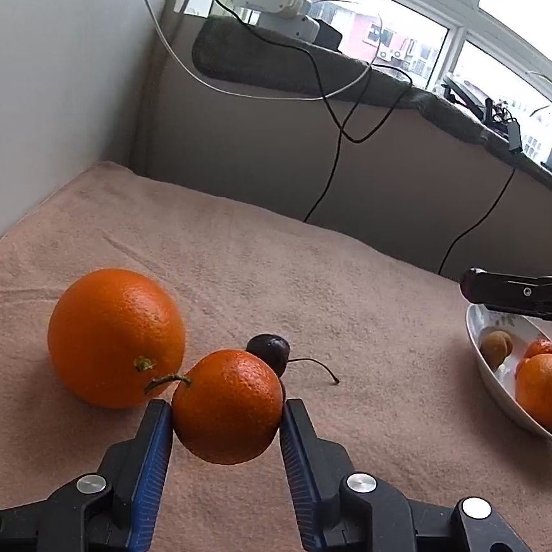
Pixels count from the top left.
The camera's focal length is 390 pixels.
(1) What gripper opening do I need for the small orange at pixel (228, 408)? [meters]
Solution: 0.032 meters
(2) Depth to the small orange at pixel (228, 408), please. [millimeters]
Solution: 105 millimeters
